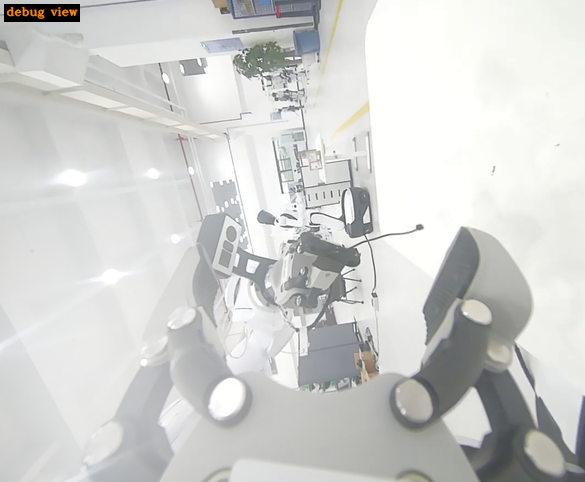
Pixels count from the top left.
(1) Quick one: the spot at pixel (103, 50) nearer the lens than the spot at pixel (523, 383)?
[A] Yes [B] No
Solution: B
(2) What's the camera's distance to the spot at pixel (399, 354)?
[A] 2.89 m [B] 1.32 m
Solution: A
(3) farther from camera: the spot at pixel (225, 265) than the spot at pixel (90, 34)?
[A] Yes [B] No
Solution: B
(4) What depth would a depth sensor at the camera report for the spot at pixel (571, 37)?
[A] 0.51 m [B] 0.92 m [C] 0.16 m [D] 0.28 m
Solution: C
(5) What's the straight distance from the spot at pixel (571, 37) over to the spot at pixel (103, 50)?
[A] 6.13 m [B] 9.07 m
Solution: A
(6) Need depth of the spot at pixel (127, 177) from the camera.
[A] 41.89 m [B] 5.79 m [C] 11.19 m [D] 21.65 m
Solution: B
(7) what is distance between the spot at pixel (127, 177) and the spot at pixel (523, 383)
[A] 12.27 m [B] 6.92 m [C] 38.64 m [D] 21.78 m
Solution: B
